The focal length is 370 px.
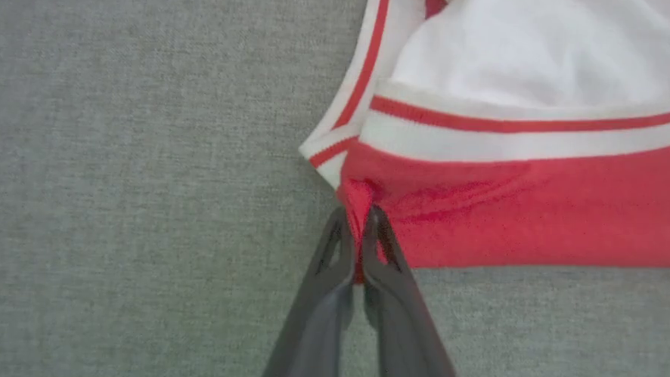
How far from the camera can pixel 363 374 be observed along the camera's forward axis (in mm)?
113

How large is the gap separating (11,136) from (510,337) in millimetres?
178

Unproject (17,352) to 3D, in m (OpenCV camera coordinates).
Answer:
(-0.095, 0.049, 0.108)

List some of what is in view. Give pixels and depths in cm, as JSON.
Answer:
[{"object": "white striped sleeve", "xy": [543, 46], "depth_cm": 11.8}]

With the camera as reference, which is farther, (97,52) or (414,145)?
(97,52)

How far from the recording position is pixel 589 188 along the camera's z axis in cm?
12.1

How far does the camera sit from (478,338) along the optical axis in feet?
0.39

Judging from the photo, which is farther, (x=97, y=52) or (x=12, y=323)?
(x=97, y=52)

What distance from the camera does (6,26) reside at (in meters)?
0.13

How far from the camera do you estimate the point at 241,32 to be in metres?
0.13

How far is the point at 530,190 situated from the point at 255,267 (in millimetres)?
92

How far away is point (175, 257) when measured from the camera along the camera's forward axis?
116 mm

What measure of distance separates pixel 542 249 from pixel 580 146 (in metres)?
0.04

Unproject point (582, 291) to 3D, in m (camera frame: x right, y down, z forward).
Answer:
(0.084, 0.035, 0.122)

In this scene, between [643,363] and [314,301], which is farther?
[643,363]

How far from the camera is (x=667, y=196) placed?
12.4 cm

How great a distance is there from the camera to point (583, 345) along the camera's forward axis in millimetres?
119

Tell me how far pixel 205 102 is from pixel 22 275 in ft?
0.26
